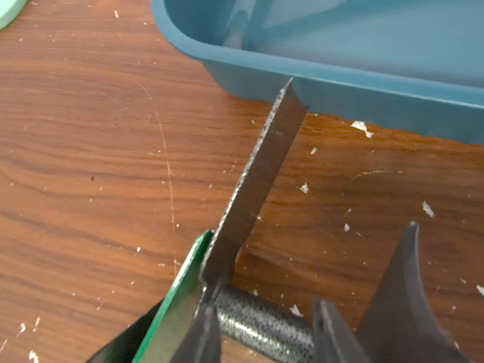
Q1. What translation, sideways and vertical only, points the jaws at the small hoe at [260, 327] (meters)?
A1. 0.005 to the left and 0.047 down

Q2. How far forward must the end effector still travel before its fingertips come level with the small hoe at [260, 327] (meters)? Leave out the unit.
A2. 0.032

